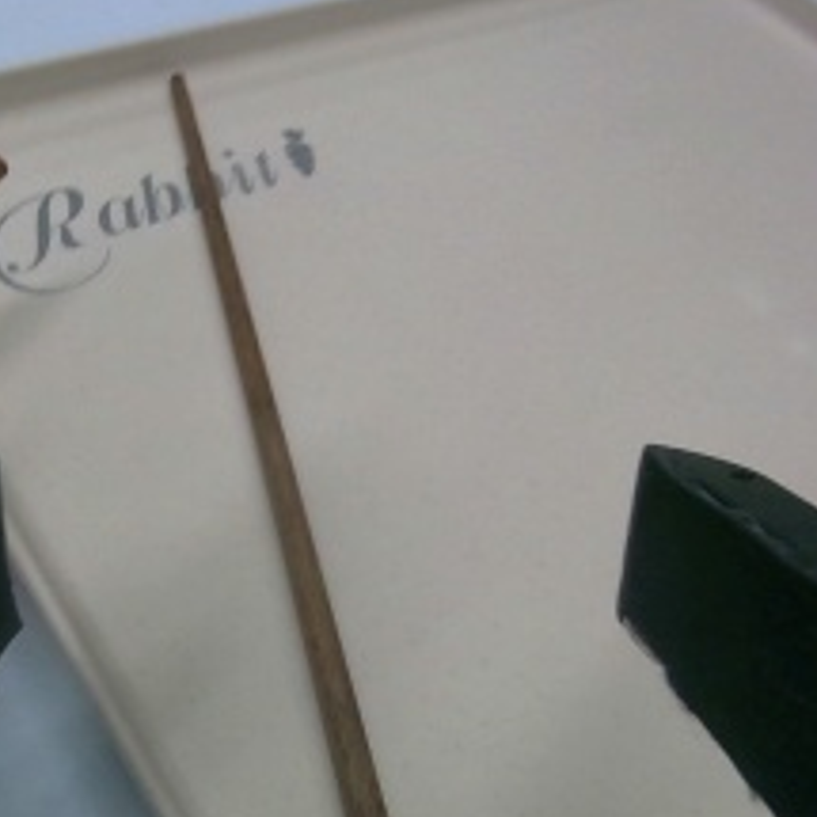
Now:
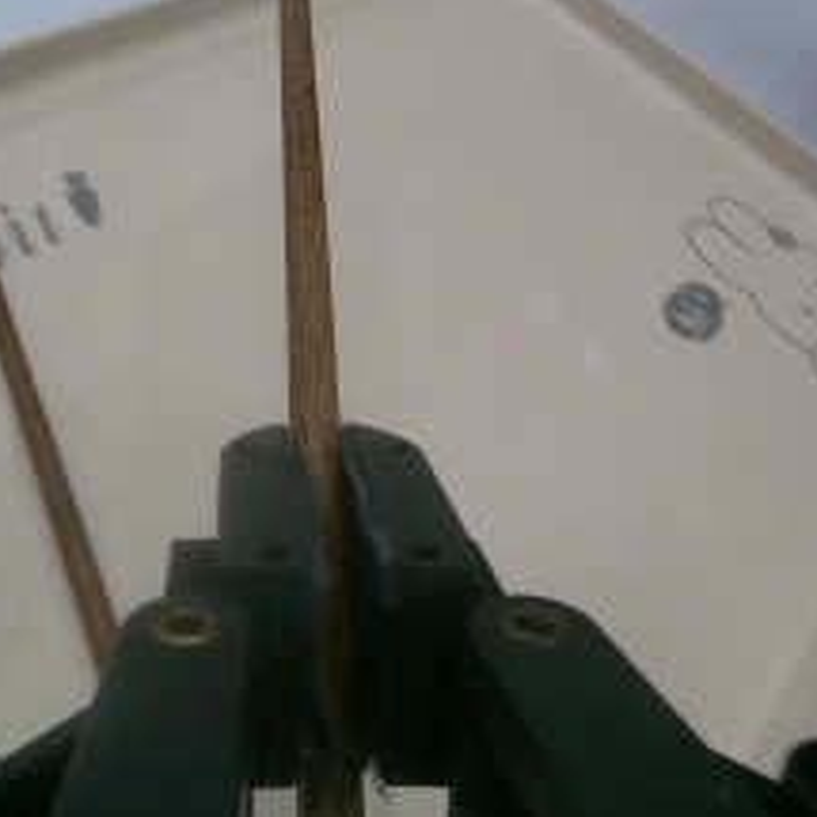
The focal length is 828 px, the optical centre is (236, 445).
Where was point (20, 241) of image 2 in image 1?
[241, 181]
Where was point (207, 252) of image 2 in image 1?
[410, 208]
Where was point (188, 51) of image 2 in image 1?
[405, 39]
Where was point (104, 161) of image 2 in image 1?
[320, 123]
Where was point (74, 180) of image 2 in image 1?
[292, 136]
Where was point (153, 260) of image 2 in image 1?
[360, 209]
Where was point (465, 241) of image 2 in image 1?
[667, 226]
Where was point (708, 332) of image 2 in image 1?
out of view
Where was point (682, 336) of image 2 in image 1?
out of view
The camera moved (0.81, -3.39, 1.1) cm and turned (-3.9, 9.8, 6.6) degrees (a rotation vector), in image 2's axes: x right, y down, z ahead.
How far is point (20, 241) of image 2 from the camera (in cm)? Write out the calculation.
In image 1: (241, 181)
Lens distortion: small
Corrected for the turn = (241, 181) rotated by (3.9, -9.8, -6.6) degrees = (61, 122)
Shift in y = 122 - 241 = -119 px
Pixels from centre = 122 - 445 = -323 px
Depth = (focal length * move down - pixels from centre * move ahead) / shift = (828 * (-3.39) - (-323) * 1.1) / (-119) = (-2806.92 - (-355.3)) / (-119) = -2451.62 / (-119) = 20.6 cm
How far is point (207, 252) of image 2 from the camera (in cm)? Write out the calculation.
In image 1: (410, 208)
Lens distortion: small
Corrected for the turn = (410, 208) rotated by (3.9, -9.8, -6.6) degrees = (237, 140)
Shift in y = 140 - 252 = -112 px
Pixels from centre = 140 - 445 = -305 px
Depth = (focal length * move down - pixels from centre * move ahead) / shift = (828 * (-3.39) - (-305) * 1.1) / (-112) = (-2806.92 - (-335.5)) / (-112) = -2471.42 / (-112) = 22.1 cm
